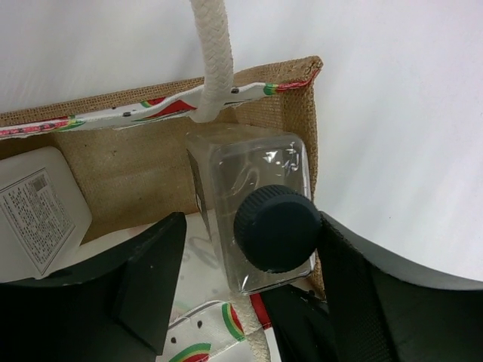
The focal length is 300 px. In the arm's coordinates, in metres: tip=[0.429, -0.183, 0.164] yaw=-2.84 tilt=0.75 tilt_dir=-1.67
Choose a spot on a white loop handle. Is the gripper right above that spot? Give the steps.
White loop handle: at (210, 13)
Where the gripper would land: (247, 219)
Error right in the picture ≈ -0.026 m
Error up in the picture ≈ 0.079 m
Picture right, in the arm's axes = (cos(yaw), sin(yaw)) = (cos(-2.84), sin(-2.84)) = (-0.955, -0.297)
Picture up, in the arm's axes = (-sin(yaw), cos(yaw)) = (0.297, -0.955)
Move = error right * picture right + error up * picture up = -0.026 * (-0.955, -0.297) + 0.079 * (0.297, -0.955) = (0.048, -0.068) m
Goal = tip + move = (0.429, -0.183) + (0.048, -0.068) = (0.477, -0.251) m
Distance to move = sqrt(0.048^2 + (-0.068)^2) = 0.083 m
Lined up (within 0.02 m)? 0.083 >= 0.02, so no
